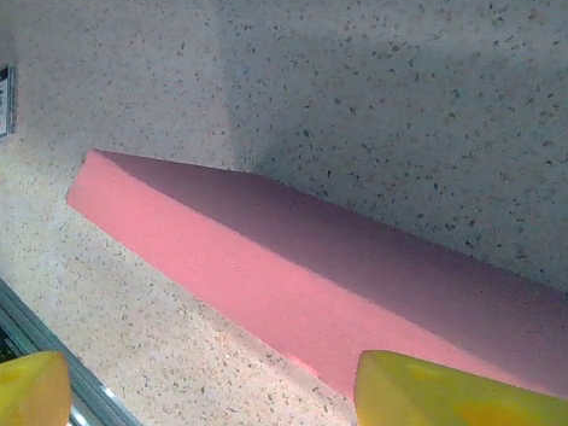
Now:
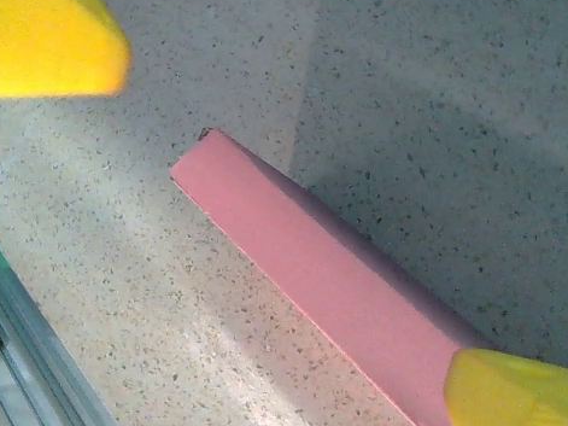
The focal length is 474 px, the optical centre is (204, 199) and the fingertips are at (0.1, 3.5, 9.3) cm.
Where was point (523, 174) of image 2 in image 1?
[444, 74]
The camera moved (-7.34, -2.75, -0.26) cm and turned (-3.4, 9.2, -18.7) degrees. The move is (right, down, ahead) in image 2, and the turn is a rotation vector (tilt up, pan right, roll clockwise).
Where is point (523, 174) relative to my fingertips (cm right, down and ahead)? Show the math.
Match in image 1: (444, 74)
Lens distortion: small
Corrected for the turn = (444, 74) rotated by (3.4, -9.2, 18.7) degrees = (388, 121)
Shift in x = 388 - 523 = -135 px
Pixels from centre = 388 - 204 = 184 px
Depth = (focal length * move right - pixels from centre * move ahead) / shift = (474 * (-7.34) - 184 * (-0.26)) / (-135) = (-3479.16 - (-47.84)) / (-135) = -3431.32 / (-135) = 25.4 cm
Right of the camera ≈ 17.4 cm
Down from the camera ≈ -1.3 cm
From the fingertips = (right, down, depth) - fingertips = (17.4, -1.3, 25.4) - (0.1, 3.5, 9.3) = (17.3, -4.8, 16.1) cm
Would the fingertips close on that exact spot? no
